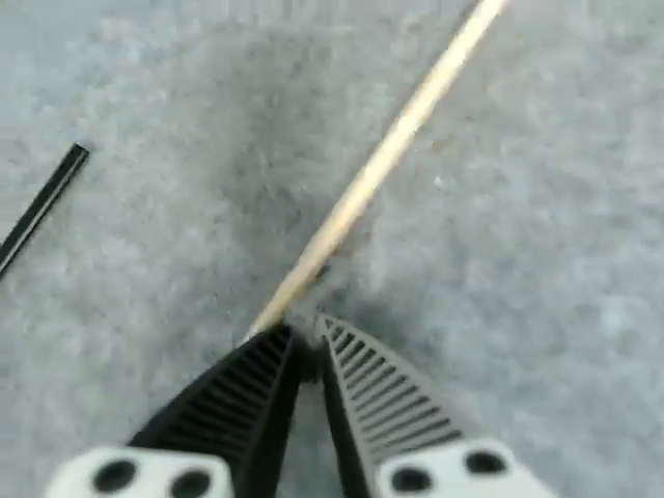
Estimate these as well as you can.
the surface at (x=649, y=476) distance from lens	0.111 meters
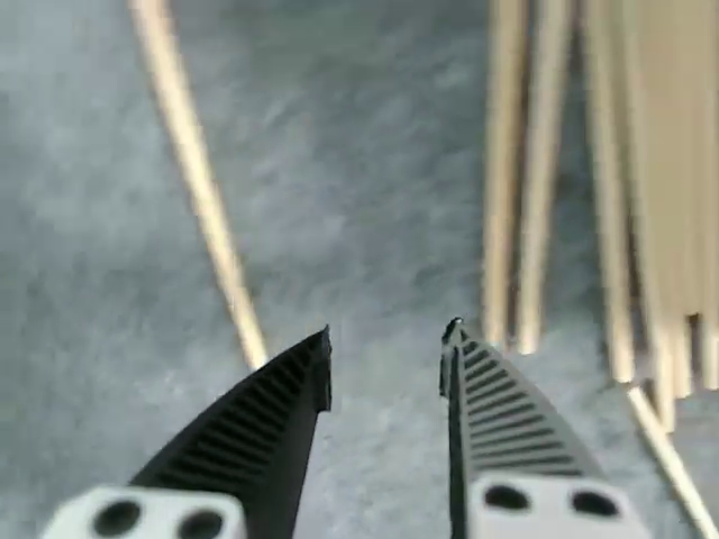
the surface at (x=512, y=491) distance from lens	0.075 meters
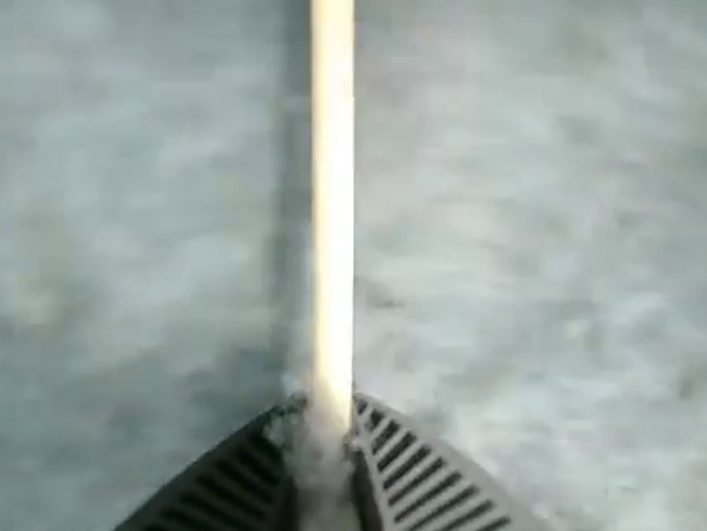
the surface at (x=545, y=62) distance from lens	0.108 meters
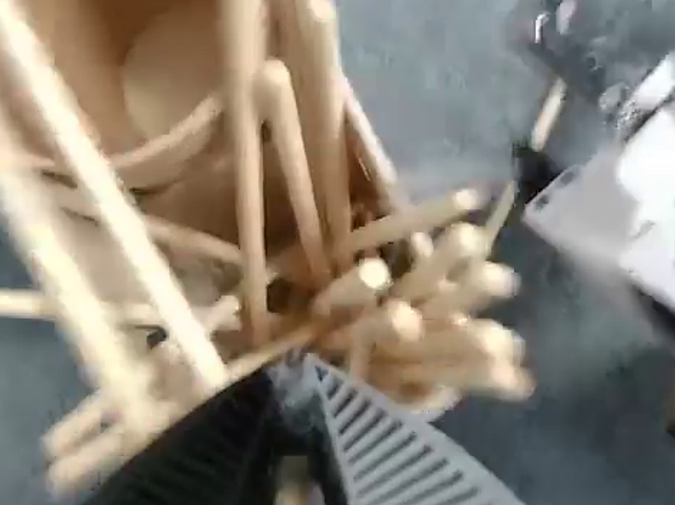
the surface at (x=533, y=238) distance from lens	0.278 meters
